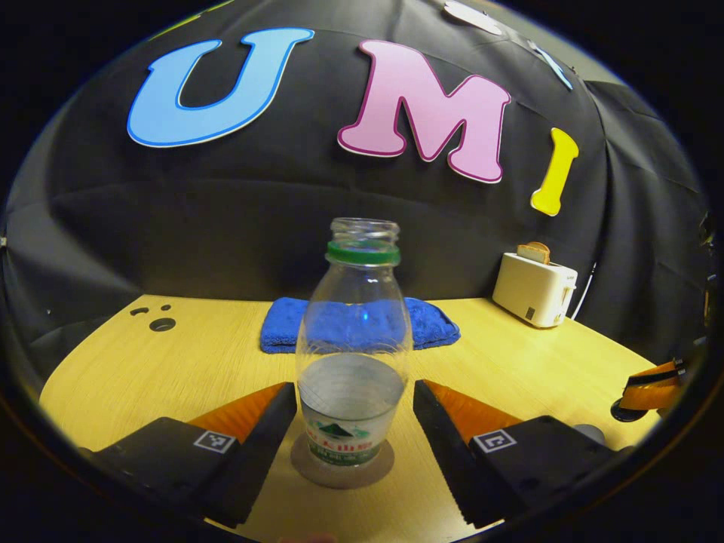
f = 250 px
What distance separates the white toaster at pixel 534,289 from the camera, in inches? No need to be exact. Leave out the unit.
19
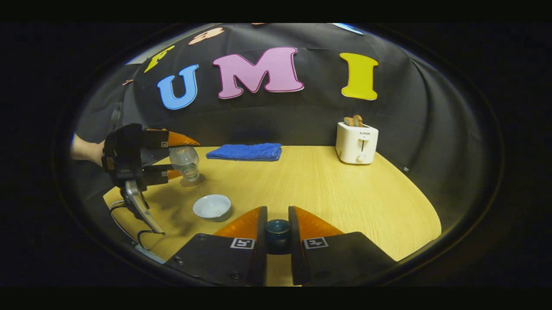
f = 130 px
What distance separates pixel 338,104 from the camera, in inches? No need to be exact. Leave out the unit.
17
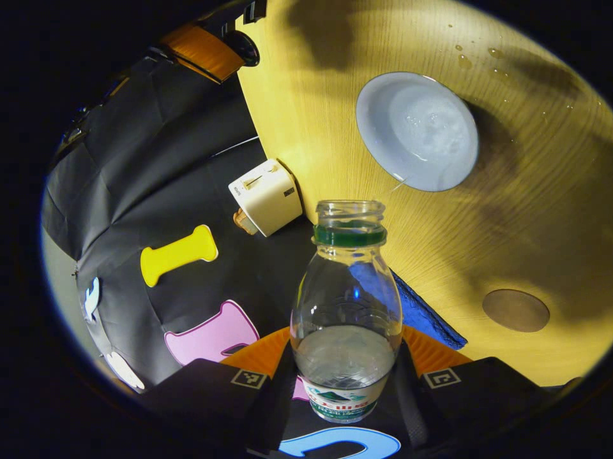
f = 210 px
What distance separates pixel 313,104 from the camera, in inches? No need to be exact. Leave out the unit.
9
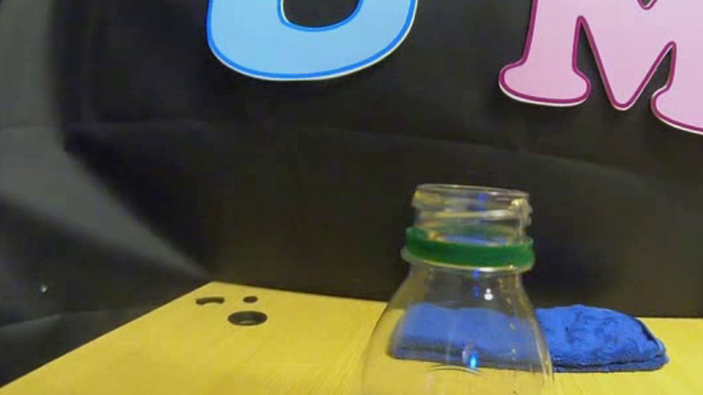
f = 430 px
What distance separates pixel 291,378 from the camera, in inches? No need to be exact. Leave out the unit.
15
